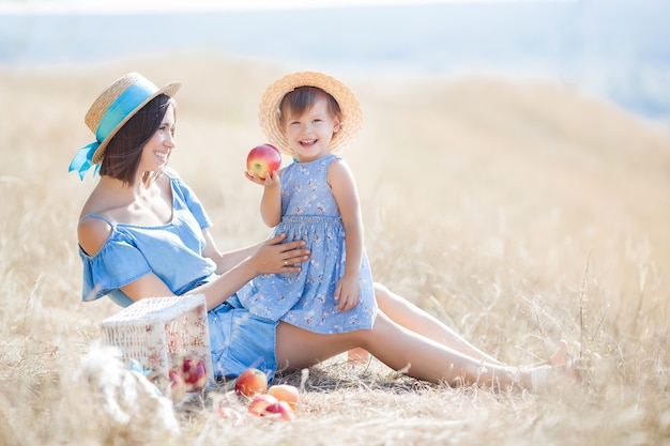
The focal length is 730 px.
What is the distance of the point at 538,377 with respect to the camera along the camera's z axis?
3.01m

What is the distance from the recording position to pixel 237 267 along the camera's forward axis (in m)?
3.16

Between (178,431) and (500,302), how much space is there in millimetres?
2695

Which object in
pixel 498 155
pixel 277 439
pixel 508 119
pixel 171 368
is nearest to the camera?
pixel 277 439

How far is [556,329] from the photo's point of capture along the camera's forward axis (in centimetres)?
437

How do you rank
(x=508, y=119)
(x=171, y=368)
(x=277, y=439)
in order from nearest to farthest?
(x=277, y=439), (x=171, y=368), (x=508, y=119)

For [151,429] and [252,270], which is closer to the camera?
[151,429]

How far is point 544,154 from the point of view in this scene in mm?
22953

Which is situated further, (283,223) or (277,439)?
(283,223)

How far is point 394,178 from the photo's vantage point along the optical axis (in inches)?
456

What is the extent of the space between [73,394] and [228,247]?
393 cm

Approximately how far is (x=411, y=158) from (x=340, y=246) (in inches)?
499

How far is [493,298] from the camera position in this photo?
15.5 feet

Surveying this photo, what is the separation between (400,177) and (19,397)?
9.84 m

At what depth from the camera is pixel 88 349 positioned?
3.43m

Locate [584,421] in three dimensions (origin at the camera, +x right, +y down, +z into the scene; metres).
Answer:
(0.78, 0.62, 2.30)

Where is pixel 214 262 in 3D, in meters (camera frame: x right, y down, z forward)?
(-0.61, 0.20, 3.69)

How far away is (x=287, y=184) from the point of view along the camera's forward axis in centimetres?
332

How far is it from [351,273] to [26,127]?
309 inches

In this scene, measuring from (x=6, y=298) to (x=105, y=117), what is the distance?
58.4 inches

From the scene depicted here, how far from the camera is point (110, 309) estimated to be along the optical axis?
4.50 meters

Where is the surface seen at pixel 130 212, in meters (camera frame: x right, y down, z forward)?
(-0.92, -0.05, 3.29)

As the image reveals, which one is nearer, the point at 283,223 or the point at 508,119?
the point at 283,223
